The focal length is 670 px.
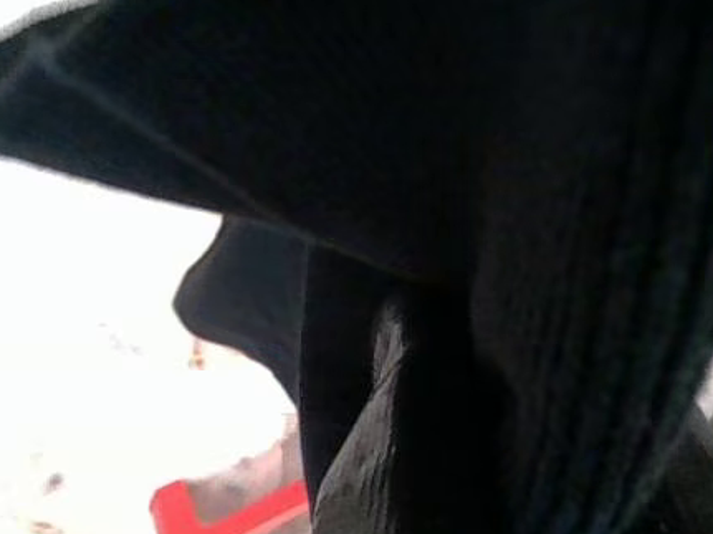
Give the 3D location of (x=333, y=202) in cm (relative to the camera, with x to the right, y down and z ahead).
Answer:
(-0.2, -0.7, 7.2)

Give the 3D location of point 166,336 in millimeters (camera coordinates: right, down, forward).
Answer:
(-231, 85, 817)

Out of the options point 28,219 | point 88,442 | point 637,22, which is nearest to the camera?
point 637,22

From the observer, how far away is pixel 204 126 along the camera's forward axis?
6.9 cm

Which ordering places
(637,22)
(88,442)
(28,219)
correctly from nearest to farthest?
(637,22) < (28,219) < (88,442)

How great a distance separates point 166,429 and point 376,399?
88.2cm

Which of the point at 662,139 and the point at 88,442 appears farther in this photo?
the point at 88,442

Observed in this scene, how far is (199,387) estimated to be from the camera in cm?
87.0

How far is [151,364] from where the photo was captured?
829mm

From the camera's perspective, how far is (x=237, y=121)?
0.223 feet

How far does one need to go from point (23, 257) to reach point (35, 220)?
0.044 metres

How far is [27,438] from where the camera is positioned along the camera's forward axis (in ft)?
2.719

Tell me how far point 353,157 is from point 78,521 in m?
1.006

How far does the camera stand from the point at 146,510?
0.947m

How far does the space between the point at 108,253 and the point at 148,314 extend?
93 millimetres

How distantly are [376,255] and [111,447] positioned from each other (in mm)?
892

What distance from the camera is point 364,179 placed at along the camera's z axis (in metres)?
0.069

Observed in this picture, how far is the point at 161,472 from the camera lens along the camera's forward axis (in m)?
0.919

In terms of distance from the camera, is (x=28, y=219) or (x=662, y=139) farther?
(x=28, y=219)

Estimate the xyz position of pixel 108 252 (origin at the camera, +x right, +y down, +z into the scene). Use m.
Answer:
(-0.270, -0.016, 0.740)

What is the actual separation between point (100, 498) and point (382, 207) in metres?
0.968

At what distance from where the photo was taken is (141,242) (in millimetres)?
750

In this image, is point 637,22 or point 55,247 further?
point 55,247
